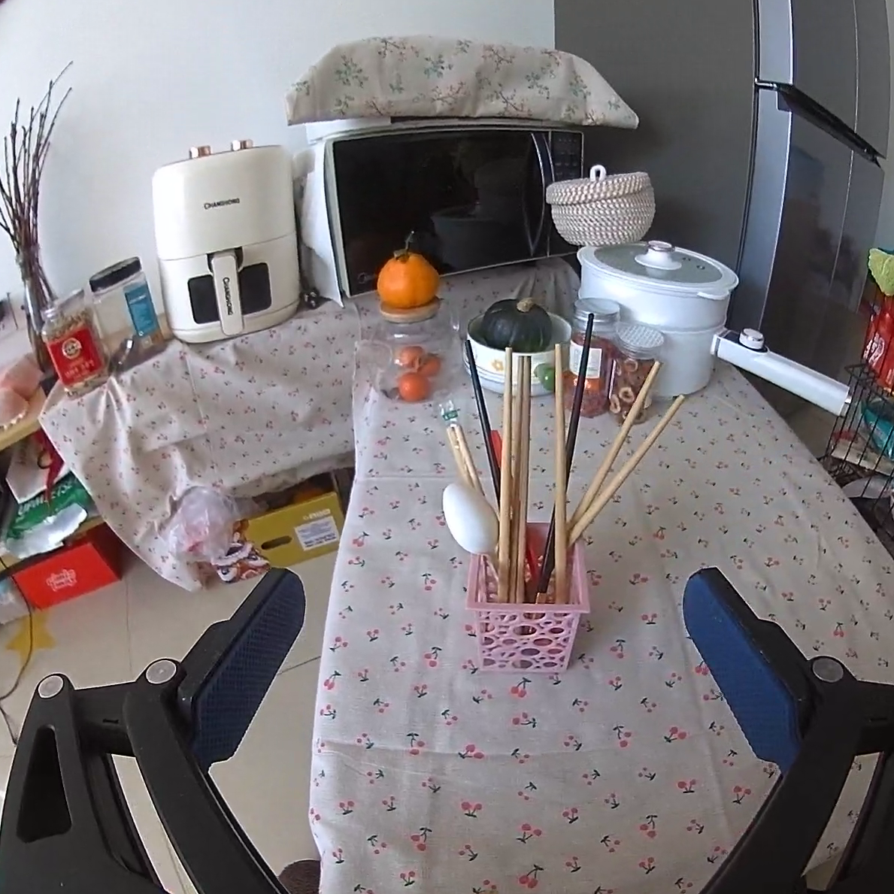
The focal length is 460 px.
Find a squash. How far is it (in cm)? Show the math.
Position in the image: (520, 325)
Edges: (480, 325), (551, 325)
Apparent size = 551 - 480 = 71 px
Physical size: about 10.0 cm
Depth = focal length * physical size / apparent size = 460 * 10.0 / 71 = 64.8 cm
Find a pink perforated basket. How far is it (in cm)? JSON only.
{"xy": [516, 637], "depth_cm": 30.1}
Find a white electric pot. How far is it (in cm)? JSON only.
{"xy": [675, 291], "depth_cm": 52.9}
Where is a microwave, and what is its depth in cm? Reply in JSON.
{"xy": [450, 189], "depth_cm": 65.0}
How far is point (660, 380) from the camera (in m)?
0.613
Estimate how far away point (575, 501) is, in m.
0.495
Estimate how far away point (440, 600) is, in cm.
39.4
